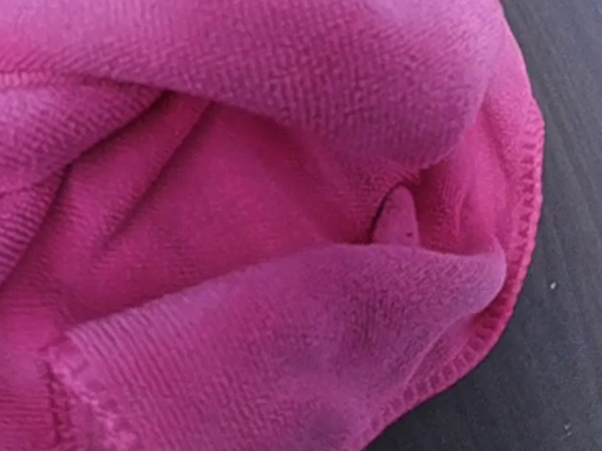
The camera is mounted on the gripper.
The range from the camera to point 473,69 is 0.085 m.
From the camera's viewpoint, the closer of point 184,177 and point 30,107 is point 30,107.
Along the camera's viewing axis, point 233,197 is 0.111 m out.
